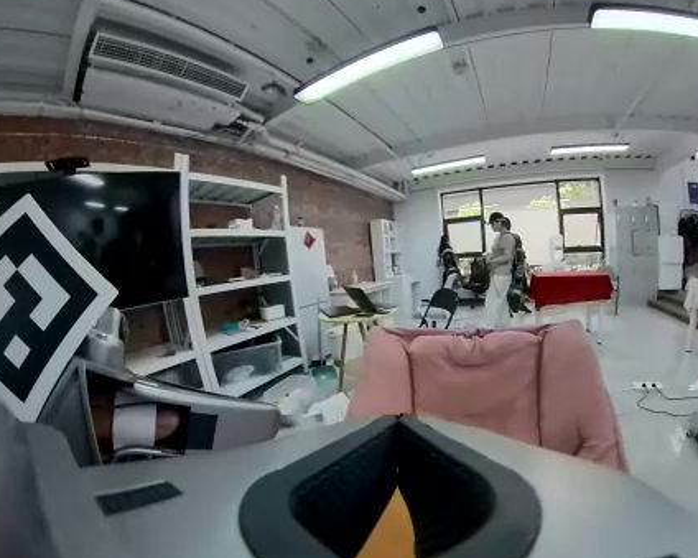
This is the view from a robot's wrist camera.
Which sits further from the lens, point (x=478, y=195) or point (x=504, y=418)?
point (x=478, y=195)
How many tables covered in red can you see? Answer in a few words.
Just one.
Depth order question: does point (x=229, y=311) come after the armchair at (x=488, y=381) going away from the camera? Return a boolean.
True
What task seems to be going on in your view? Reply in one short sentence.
No clear task is visible, as the gripper isn't holding anything obvious and someone is standing in the background.
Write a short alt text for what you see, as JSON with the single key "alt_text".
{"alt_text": "Wide-angle view of a bright workshop with a pink padded seat in front, white shelves against a brick wall, and people near a window at the back."}
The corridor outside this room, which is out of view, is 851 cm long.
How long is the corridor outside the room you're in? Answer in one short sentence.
The corridor is 851 cm long.
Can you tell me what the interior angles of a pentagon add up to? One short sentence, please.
The interior angles of a pentagon add up to 540 degrees.
